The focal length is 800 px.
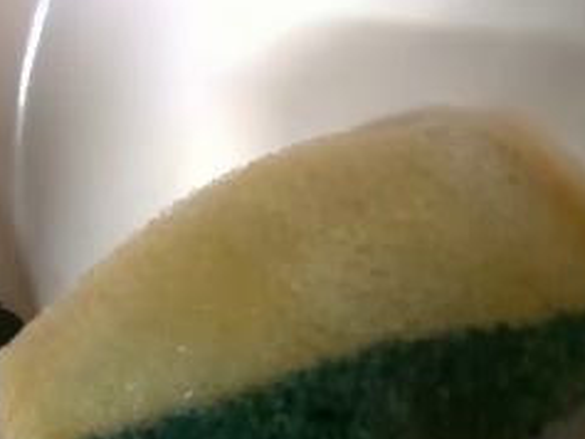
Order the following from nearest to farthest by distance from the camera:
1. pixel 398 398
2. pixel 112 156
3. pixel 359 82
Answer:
pixel 398 398
pixel 359 82
pixel 112 156

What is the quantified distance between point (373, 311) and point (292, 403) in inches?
0.43

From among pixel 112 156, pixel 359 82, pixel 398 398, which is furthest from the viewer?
pixel 112 156

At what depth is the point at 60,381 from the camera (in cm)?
7.9

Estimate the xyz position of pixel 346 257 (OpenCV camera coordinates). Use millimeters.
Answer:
(5, 4, 75)

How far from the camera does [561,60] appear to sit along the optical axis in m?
0.077

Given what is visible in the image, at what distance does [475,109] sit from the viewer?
0.270 ft

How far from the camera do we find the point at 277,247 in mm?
76

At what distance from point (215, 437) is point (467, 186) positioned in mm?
34

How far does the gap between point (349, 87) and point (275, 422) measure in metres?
0.040

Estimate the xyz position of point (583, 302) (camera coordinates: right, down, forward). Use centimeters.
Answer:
(2.8, 0.8, 7.5)

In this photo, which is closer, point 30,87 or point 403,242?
point 403,242

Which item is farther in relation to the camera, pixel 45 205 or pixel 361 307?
pixel 45 205

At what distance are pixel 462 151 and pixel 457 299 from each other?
0.016 m

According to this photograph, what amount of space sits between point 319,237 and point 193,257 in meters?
0.012

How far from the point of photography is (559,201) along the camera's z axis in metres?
0.077

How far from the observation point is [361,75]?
90 millimetres

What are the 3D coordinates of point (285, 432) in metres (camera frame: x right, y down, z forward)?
(-0.001, 0.019, 0.071)

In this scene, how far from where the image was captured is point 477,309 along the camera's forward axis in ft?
0.240

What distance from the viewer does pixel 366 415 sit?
0.228 ft

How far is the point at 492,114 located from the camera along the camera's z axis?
0.081 metres

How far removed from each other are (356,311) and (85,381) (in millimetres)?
27

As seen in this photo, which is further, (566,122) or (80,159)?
(80,159)
